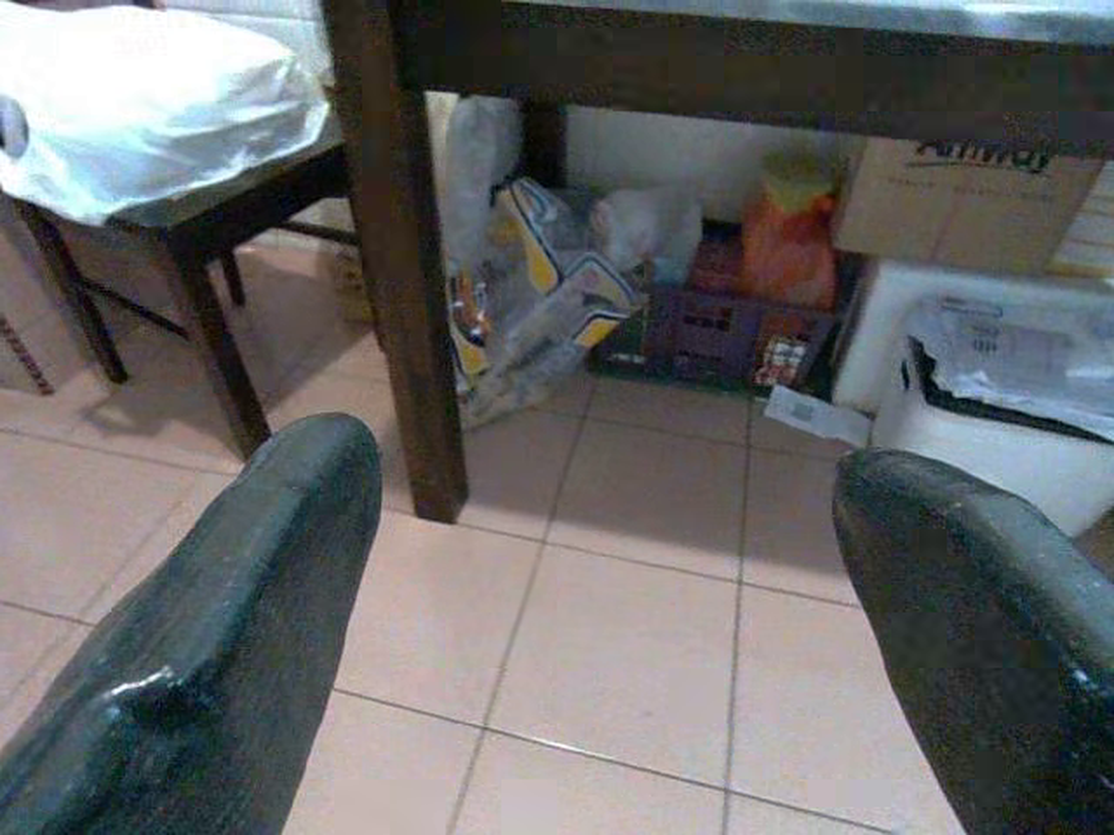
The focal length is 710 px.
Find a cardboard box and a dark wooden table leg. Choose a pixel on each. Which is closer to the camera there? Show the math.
Cardboard box: at (977, 192), depth ≈ 96.7 cm
Dark wooden table leg: at (395, 260), depth ≈ 74.0 cm
Comparison: 74.0 < 96.7
Closer to the camera: dark wooden table leg
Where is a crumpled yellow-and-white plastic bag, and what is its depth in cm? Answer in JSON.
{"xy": [524, 286], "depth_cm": 105.4}
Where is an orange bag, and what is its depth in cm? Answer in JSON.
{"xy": [794, 246], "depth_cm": 110.1}
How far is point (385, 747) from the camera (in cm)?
80.9
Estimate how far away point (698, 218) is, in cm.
127.5
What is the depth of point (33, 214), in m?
1.010
